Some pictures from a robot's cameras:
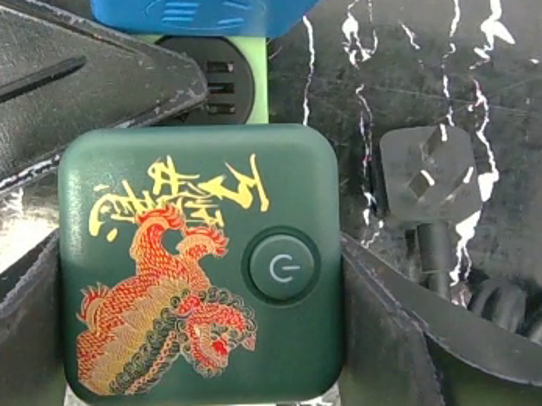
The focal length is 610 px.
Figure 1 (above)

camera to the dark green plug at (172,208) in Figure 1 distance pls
It's 0.12 meters away.
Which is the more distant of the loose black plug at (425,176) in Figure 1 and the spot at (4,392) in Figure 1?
I think the loose black plug at (425,176) in Figure 1.
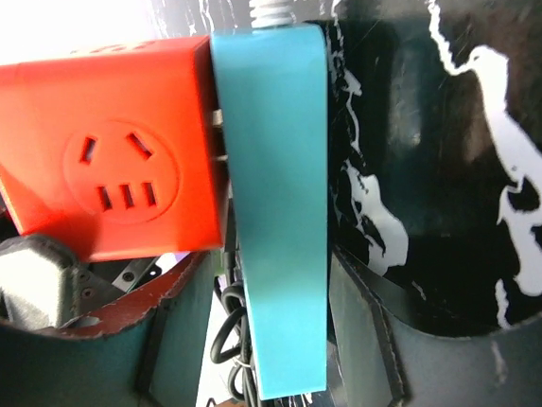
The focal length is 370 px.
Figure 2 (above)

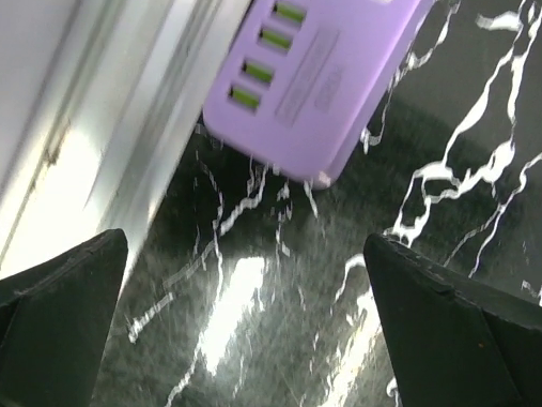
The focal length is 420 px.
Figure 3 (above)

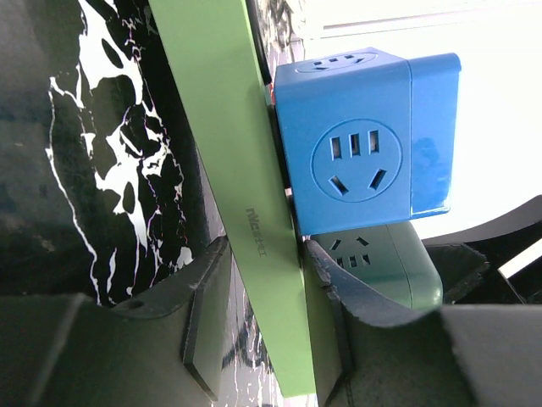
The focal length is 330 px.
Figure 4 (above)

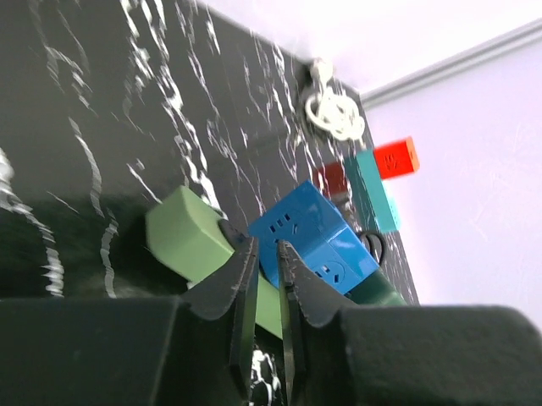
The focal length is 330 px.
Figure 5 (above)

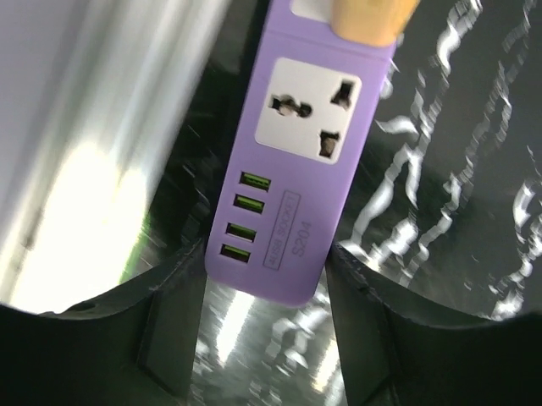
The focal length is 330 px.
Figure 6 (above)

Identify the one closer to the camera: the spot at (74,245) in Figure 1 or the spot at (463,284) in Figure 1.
The spot at (74,245) in Figure 1.
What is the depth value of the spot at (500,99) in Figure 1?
0.25 meters or so.
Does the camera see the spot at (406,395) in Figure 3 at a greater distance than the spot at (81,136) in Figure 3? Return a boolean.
false
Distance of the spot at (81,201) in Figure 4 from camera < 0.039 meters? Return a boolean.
false
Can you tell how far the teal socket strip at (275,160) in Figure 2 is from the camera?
Roughly 0.11 meters.
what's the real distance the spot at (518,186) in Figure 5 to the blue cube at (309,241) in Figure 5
approx 0.66 meters
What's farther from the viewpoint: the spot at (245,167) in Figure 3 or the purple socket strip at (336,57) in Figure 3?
That's the spot at (245,167) in Figure 3.
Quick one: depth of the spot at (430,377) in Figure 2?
I'd estimate 0.05 meters.
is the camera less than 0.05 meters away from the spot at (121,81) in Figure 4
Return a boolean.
false
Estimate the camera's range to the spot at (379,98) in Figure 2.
Approximately 0.11 meters.
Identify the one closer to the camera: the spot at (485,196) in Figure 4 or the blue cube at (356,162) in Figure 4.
The blue cube at (356,162) in Figure 4 is the nearer one.
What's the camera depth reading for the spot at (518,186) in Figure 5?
I'd estimate 0.66 meters.
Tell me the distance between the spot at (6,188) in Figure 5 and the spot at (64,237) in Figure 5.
roughly 0.03 meters
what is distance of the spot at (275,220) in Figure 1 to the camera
The camera is 0.12 meters from the spot at (275,220) in Figure 1.
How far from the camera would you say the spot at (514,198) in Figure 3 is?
That's 0.21 meters.
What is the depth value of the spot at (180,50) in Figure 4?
I'd estimate 0.10 meters.
